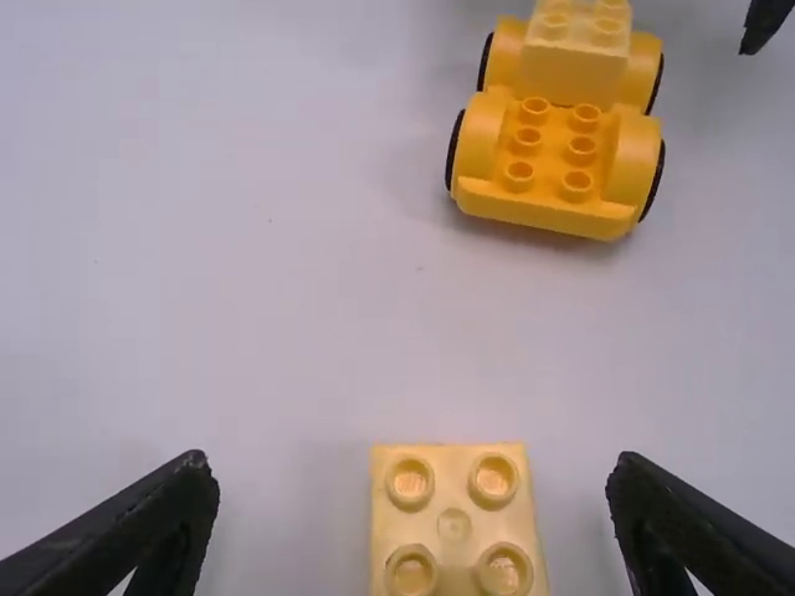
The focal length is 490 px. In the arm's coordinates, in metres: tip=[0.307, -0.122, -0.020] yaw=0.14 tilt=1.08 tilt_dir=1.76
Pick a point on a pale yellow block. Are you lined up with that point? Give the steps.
Pale yellow block: at (455, 528)
Spot straight below the gripper: (410, 478)
Error right in the picture ≈ 0.009 m
Error up in the picture ≈ -0.008 m
Picture right, in the arm's axes = (cos(yaw), sin(yaw)) = (cos(0.14), sin(0.14)) = (0.990, 0.140)
Picture up, in the arm's axes = (-sin(yaw), cos(yaw)) = (-0.140, 0.990)
Move = error right · picture right + error up · picture up = 0.009 · (0.990, 0.140) + (-0.008) · (-0.140, 0.990) = (0.010, -0.007) m
Target = tip + move = (0.307, -0.122) + (0.010, -0.007) = (0.317, -0.129) m
Length of the move = √(0.010² + (-0.007)²) = 0.012 m
Lined up (within 0.02 m)? 0.012 < 0.02, so yes
